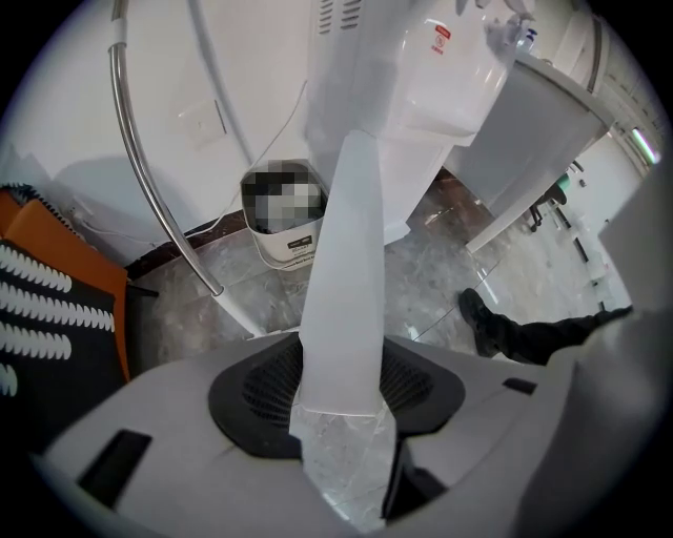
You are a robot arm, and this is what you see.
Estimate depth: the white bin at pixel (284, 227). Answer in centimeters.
32.9 cm
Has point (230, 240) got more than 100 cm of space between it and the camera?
no
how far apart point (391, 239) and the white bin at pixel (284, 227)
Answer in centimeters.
38.3 cm
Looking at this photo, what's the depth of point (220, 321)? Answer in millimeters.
407 mm
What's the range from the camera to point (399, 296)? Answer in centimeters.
49.9 cm
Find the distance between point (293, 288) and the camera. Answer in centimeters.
47.8 cm
